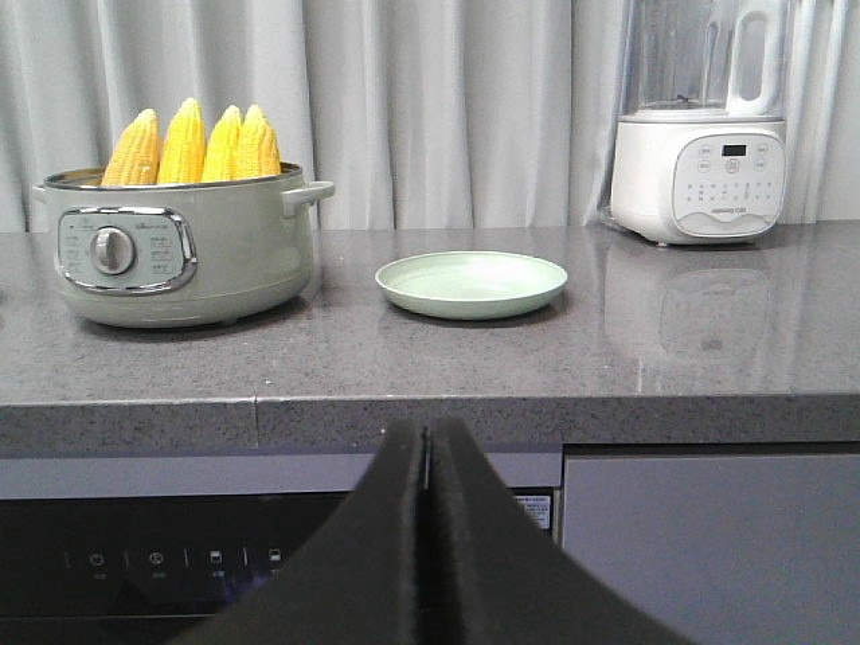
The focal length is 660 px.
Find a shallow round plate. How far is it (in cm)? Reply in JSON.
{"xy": [461, 285], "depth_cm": 73.1}
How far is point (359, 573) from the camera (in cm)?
7.0
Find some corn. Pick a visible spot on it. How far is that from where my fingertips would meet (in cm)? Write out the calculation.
Where the fingertips would meet: at (428, 467), depth ~ 12.0 cm
Corn: at (183, 153), depth ~ 72.0 cm
Ahead = object depth - fingertip depth = 72.0 - 12.0 = 60.0 cm
Right of the fingertips ~ -26.3 cm
Down from the fingertips ~ -19.1 cm
Straight-line distance = sqrt(ahead**2 + right**2 + down**2) = sqrt(60.0**2 + (-26.3)**2 + (-19.1)**2) = 68.2 cm
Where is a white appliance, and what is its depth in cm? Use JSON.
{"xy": [700, 140], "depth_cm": 84.1}
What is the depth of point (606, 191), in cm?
106.0
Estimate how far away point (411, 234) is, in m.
1.040
